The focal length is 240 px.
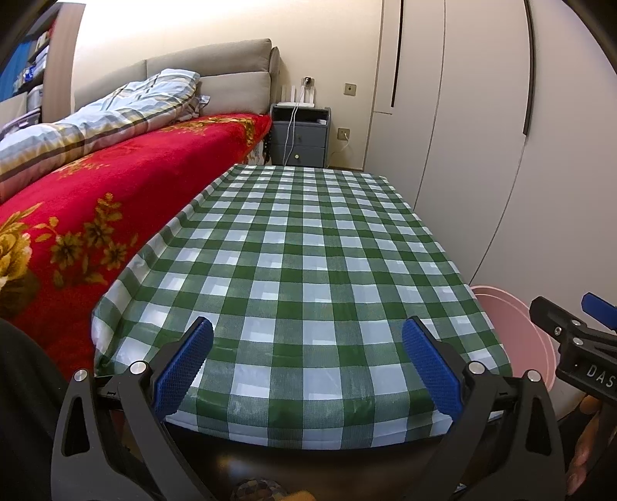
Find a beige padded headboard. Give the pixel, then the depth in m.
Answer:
(216, 69), 1.020 m

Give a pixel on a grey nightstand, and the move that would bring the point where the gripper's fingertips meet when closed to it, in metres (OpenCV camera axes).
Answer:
[300,137], offset (-0.046, -0.678, 1.095)

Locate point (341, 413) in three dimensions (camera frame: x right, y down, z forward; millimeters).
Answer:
(27, 129, 157)

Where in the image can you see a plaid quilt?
(96,120)

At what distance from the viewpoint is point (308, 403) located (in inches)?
6.40

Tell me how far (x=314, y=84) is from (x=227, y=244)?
1.50 m

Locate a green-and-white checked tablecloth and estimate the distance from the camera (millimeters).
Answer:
(309, 247), 350 millimeters

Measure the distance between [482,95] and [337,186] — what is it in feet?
1.65

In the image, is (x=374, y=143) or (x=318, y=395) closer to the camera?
(x=318, y=395)

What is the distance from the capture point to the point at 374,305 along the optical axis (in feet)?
0.85

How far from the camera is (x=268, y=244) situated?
348mm

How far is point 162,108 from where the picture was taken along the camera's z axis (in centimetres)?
70.1

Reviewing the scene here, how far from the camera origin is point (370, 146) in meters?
1.47

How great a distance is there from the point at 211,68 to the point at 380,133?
110.4 centimetres

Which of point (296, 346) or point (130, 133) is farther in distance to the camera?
point (130, 133)

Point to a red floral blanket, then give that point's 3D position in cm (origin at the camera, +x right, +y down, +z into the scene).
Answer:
(127, 185), at (-25.1, -9.2, 24.9)

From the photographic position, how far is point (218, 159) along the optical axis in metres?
0.57

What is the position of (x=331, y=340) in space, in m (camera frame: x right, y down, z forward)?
(0.022, 0.087, 0.219)

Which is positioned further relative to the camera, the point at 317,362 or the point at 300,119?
the point at 300,119

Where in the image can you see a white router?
[302, 102]

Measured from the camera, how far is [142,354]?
0.557ft

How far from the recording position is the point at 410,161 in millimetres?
905

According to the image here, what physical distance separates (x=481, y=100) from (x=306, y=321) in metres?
0.69
